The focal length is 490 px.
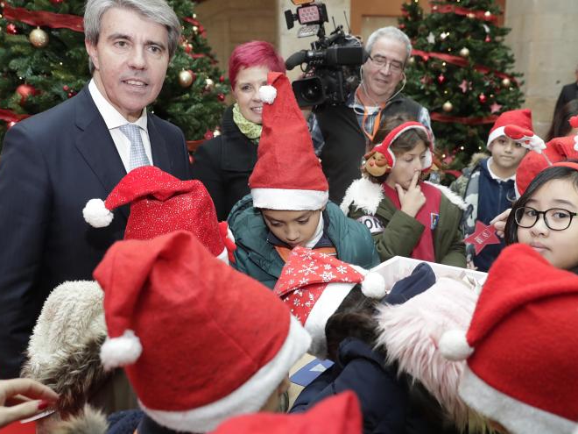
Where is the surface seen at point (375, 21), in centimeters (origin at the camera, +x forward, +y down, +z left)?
(861, -348, -154)

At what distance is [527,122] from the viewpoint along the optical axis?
260 cm

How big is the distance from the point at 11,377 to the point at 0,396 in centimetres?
62

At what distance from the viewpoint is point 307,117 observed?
336cm

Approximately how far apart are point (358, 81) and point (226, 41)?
23.5ft

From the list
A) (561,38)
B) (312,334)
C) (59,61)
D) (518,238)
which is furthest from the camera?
(561,38)

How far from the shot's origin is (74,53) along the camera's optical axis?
248 centimetres

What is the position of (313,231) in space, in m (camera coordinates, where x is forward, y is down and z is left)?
(1.82, 0.06, -0.09)

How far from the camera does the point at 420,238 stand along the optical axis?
220cm

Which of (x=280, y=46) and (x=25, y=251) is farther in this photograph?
(x=280, y=46)

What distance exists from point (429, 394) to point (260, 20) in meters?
9.17

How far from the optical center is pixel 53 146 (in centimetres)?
158

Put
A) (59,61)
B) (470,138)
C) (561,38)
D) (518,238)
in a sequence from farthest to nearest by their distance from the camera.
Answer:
(561,38) → (470,138) → (59,61) → (518,238)

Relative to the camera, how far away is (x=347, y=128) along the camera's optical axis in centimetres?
284

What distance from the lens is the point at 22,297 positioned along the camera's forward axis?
154 cm

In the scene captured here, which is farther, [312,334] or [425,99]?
[425,99]

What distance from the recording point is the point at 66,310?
1143 millimetres

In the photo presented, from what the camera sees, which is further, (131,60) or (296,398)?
(131,60)

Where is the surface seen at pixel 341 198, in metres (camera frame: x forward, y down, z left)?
(2.80, -0.11, -0.30)

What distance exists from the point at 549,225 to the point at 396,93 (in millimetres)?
1708

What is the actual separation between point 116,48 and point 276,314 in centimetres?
119

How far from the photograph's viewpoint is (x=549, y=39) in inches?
229

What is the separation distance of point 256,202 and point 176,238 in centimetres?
101
